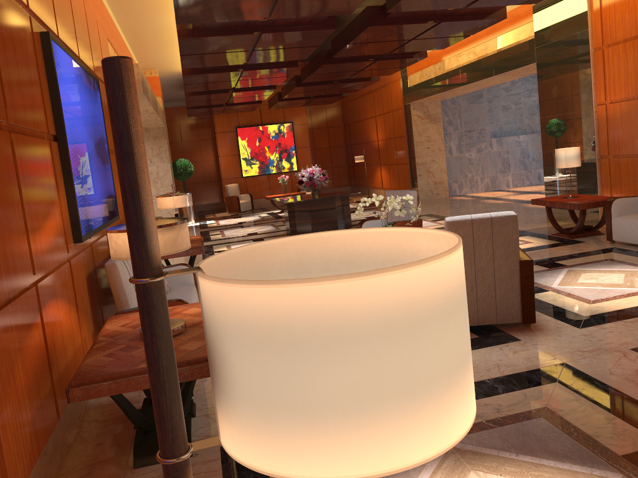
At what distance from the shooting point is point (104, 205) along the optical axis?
5.01 metres

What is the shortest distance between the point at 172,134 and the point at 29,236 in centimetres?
1842

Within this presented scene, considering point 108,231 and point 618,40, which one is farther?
point 618,40

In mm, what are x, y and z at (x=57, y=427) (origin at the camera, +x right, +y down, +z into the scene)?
(-1463, 1176, 3083)

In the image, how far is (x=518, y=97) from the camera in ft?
54.0

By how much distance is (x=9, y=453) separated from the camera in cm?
225

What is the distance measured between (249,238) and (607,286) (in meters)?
7.73

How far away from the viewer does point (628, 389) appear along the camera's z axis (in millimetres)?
3213

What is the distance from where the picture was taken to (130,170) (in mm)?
549

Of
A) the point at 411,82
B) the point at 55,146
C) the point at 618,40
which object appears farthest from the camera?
the point at 411,82

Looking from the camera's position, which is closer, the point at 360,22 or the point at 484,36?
the point at 360,22

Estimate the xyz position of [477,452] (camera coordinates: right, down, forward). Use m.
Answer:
(0.79, 1.17, 2.74)

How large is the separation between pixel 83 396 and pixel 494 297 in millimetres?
3064

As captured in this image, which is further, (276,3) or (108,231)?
(276,3)

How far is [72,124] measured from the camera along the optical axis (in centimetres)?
411

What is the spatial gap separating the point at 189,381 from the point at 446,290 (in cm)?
277

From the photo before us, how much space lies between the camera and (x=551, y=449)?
2.70 meters

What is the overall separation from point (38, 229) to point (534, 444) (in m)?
2.86

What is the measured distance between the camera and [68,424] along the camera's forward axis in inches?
131

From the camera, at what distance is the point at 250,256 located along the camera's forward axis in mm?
741

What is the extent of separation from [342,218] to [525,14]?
5103 millimetres

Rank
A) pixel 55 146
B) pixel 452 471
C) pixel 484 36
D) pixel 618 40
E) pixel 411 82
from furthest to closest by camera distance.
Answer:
pixel 411 82 → pixel 484 36 → pixel 618 40 → pixel 55 146 → pixel 452 471

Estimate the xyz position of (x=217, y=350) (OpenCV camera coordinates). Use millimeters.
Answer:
(-103, 135, 558)
